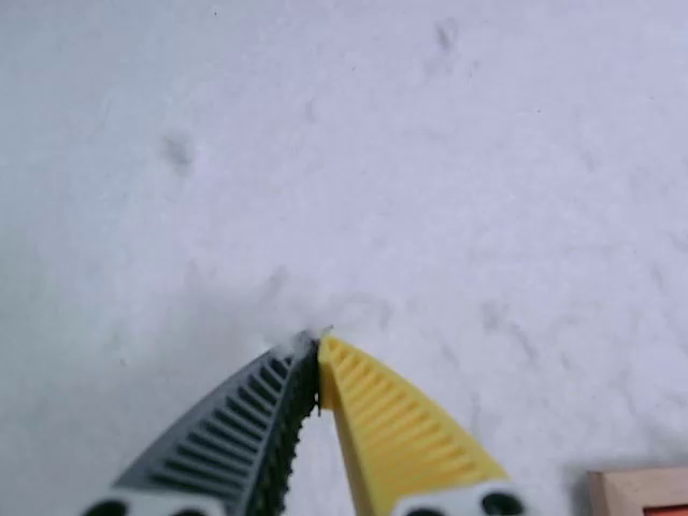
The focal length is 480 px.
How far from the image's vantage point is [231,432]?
0.09 m

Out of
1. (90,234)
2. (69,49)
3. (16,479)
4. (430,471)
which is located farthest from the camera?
(69,49)

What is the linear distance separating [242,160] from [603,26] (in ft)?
0.54

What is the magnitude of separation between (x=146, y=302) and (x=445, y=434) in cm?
10.6

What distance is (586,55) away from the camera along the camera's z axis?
202mm

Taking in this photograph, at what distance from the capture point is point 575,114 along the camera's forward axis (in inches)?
7.51

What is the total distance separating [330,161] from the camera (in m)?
0.18

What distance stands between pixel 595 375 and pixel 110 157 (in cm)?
18.1

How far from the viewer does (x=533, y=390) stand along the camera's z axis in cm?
15.2

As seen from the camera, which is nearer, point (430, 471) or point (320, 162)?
point (430, 471)

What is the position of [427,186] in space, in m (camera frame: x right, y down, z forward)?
(0.031, -0.026, 0.177)

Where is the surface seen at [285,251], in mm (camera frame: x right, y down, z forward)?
(-20, -3, 166)

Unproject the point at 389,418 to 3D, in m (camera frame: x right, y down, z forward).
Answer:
(0.009, 0.033, 0.099)

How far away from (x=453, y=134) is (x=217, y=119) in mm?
90

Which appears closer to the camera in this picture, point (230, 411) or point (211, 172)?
point (230, 411)

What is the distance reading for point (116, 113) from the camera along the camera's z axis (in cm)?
18.3

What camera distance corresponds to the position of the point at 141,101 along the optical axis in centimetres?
18.5

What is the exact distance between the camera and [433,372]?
153 mm

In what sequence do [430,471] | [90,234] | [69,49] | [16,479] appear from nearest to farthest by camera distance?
[430,471] → [16,479] → [90,234] → [69,49]

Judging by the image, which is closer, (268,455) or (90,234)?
(268,455)

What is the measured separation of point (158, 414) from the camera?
145 mm

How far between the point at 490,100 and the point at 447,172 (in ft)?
0.13

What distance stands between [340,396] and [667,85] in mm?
188
